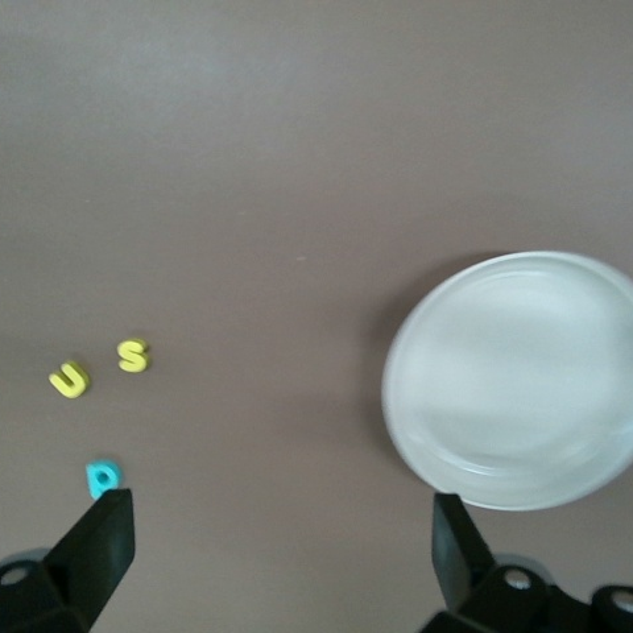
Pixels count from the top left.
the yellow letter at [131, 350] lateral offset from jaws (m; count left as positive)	+0.131
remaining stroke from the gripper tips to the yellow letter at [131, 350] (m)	0.227
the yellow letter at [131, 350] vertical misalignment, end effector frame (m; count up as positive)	+0.010
